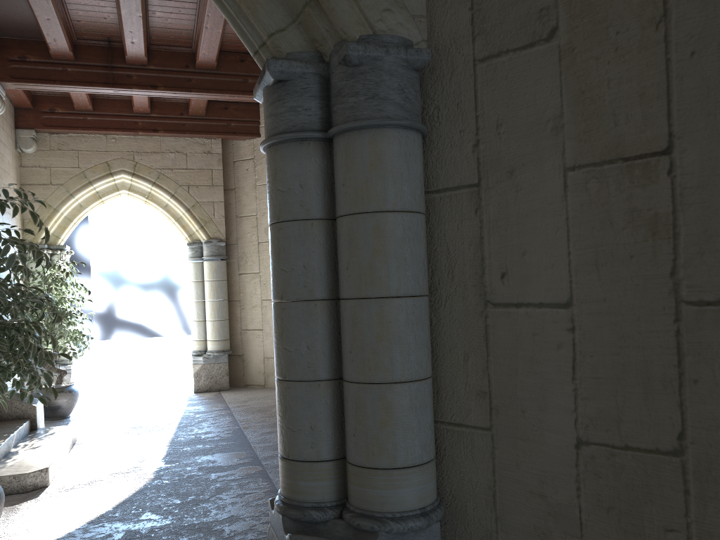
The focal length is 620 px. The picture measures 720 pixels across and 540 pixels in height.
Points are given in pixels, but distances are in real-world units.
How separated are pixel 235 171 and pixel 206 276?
1.32 meters

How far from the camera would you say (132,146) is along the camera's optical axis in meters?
6.98

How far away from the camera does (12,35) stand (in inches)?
202

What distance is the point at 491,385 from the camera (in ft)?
5.65

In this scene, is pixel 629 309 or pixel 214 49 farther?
pixel 214 49

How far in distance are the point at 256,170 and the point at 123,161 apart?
1475 millimetres

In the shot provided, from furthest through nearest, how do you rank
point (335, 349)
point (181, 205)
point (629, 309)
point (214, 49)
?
point (181, 205), point (214, 49), point (335, 349), point (629, 309)

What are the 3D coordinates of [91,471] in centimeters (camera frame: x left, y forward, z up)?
(172, 399, -110)

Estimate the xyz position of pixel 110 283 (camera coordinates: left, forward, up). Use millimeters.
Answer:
(3459, 8643, 222)

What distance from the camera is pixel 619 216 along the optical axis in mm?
1463

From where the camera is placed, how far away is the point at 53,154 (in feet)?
22.1

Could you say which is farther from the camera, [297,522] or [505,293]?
[297,522]

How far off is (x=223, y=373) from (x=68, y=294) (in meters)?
1.99

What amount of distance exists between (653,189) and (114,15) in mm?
4772

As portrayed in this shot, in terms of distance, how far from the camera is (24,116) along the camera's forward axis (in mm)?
6525

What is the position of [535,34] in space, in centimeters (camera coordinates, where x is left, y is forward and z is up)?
(-45, 159, 68)

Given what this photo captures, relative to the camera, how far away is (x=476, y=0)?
171 cm

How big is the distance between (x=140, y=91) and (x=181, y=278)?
12.4ft

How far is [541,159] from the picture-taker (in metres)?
1.60

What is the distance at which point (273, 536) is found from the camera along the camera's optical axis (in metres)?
1.98

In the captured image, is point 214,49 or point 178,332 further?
point 178,332

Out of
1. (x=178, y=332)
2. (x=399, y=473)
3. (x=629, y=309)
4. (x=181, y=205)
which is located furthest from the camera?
(x=178, y=332)

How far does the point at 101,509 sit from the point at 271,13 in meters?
2.65
